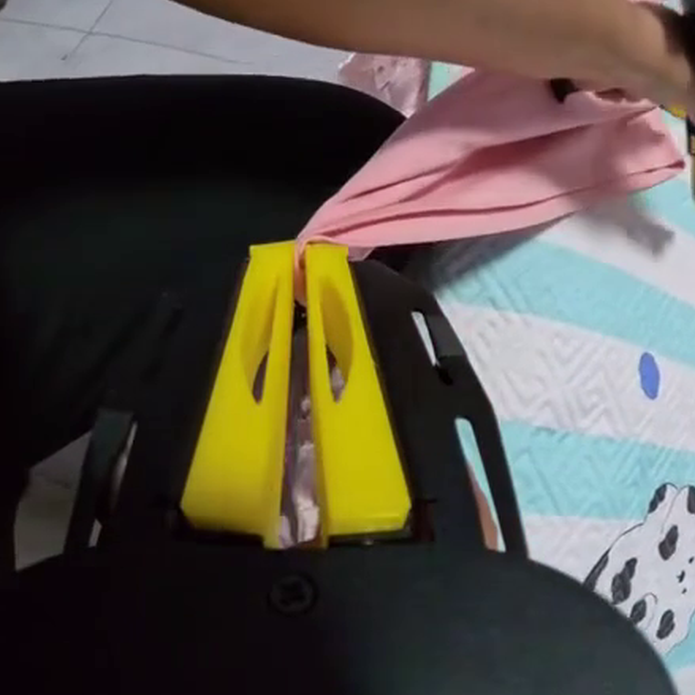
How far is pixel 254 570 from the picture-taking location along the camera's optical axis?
5.3 centimetres

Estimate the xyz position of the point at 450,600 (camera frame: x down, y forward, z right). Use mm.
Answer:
(32, 52, 13)

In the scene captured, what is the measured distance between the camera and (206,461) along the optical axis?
0.069 metres

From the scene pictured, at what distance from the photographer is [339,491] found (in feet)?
0.224

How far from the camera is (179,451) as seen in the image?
69 millimetres

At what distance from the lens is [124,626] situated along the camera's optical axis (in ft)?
0.149

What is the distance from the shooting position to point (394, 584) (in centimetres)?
5.3

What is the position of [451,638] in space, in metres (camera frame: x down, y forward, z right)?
(0.036, 0.048, 0.013)

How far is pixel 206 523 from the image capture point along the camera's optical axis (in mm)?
63

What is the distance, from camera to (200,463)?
2.70 inches

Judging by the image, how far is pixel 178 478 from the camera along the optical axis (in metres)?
0.066

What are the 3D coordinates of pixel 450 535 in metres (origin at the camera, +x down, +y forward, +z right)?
(0.028, 0.064, 0.015)
